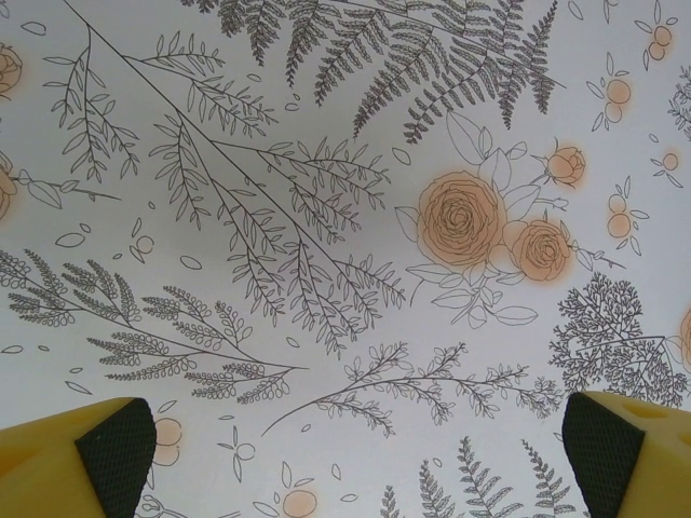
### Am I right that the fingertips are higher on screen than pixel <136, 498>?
yes

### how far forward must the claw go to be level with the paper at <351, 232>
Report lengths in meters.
0.083 meters

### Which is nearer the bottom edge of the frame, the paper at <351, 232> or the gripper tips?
the gripper tips

